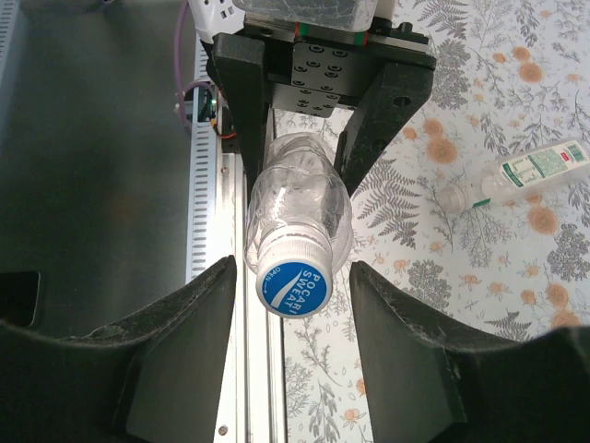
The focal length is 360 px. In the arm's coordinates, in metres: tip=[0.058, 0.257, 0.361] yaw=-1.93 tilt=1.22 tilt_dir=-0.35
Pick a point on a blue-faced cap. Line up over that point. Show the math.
Blue-faced cap: pixel (293, 288)
Going straight down, the gripper lands at: (292, 266)
Gap right in the image ≈ 0.001 m
Gap up in the image ≈ -0.011 m
Image right, in the arm's axes = (cos(yaw), sin(yaw)) = (cos(-1.93), sin(-1.93)) = (-0.352, -0.936)
Image up, in the arm's axes = (-sin(yaw), cos(yaw)) = (0.936, -0.352)
Move = gap right × image right + gap up × image up = 0.001 × (-0.352, -0.936) + (-0.011) × (0.936, -0.352) = (-0.011, 0.003) m
New position = tip + move = (0.058, 0.257) + (-0.011, 0.003) = (0.047, 0.260) m
Distance to move = √((-0.011)² + 0.003²) = 0.011 m
Lined up before the move (within 0.02 m)? 0.011 < 0.02, so yes
